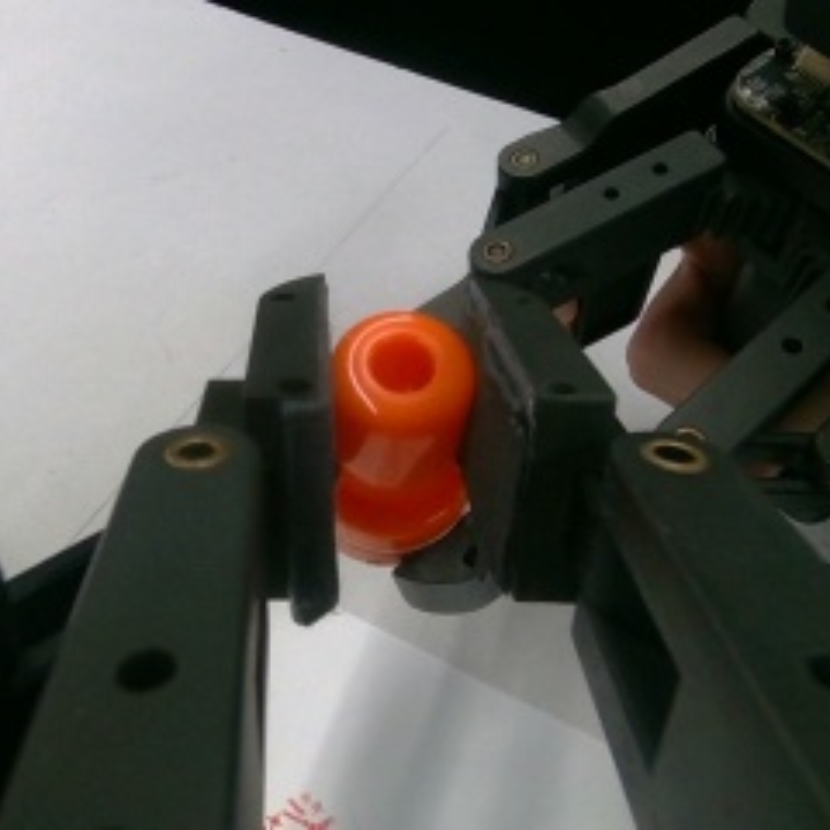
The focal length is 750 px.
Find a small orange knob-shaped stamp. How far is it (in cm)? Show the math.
Position in the image: (399, 357)
Edge pixels: (402, 312), (402, 555)
Span in pixels = 555 − 312 = 243 px
Real span ≈ 3.4 cm
Distance = focal length × real span ÷ span in pixels = 750 × 3.4 ÷ 243 = 10.5 cm
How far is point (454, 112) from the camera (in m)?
0.422
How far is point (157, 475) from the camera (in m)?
0.072
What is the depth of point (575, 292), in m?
0.141
